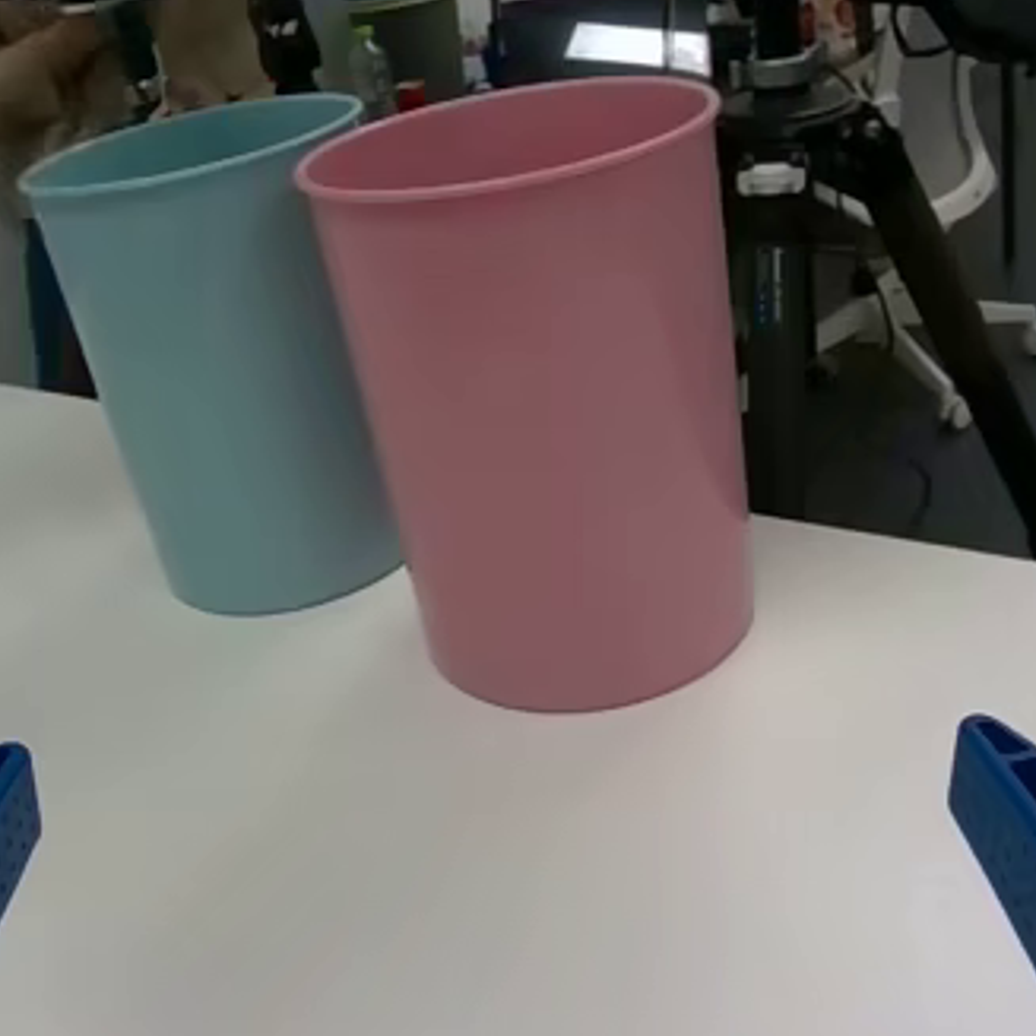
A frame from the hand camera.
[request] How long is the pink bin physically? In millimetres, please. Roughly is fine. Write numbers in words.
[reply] two hundred sixty-three millimetres
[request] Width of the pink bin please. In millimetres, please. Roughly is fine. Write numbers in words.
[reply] one hundred thirty-eight millimetres
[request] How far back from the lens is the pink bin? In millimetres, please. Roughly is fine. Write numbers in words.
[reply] four hundred twenty-one millimetres
